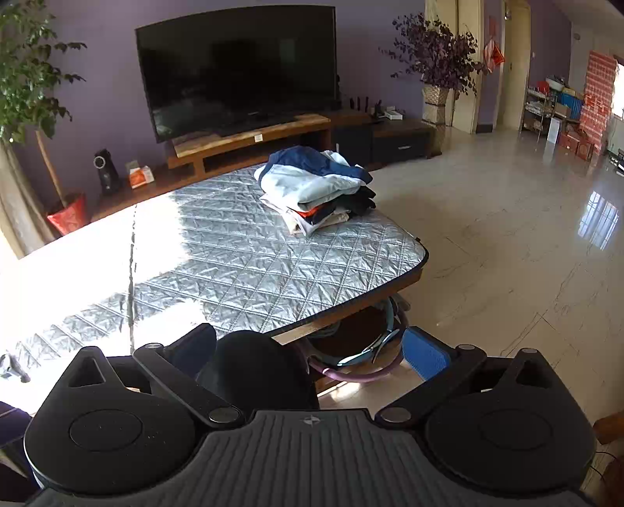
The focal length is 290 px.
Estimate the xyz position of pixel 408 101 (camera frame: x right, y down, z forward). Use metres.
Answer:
(0.775, -1.274, 1.985)

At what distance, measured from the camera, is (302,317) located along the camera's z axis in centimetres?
48.9

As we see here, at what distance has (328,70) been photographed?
55.03 inches

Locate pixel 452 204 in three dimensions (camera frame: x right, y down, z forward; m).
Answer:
(0.785, -0.322, 1.476)

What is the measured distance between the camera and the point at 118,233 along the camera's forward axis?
72.4cm

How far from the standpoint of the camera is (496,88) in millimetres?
2391

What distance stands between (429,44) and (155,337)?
2.111 metres

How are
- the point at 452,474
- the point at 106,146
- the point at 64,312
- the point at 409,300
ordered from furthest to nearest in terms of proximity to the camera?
1. the point at 106,146
2. the point at 409,300
3. the point at 64,312
4. the point at 452,474

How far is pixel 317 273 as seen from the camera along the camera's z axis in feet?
1.842

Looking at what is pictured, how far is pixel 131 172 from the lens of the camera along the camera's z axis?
1.248 meters

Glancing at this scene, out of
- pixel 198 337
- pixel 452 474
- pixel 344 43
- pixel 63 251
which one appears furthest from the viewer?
pixel 344 43

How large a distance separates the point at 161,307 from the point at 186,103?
113.9cm

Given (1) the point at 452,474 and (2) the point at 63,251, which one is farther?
(2) the point at 63,251

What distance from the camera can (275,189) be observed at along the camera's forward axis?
58.7 cm

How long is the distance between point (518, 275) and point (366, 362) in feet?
2.770

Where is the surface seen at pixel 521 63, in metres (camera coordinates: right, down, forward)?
(2.748, -2.608, 2.397)

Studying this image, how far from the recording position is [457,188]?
1.614 metres

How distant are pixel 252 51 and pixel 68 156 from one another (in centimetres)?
112.3

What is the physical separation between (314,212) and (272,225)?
0.454 feet

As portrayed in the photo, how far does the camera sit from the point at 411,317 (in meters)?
0.944

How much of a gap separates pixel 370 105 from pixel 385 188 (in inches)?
29.71

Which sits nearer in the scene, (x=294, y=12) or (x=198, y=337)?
(x=198, y=337)

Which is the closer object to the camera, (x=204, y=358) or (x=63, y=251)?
(x=204, y=358)
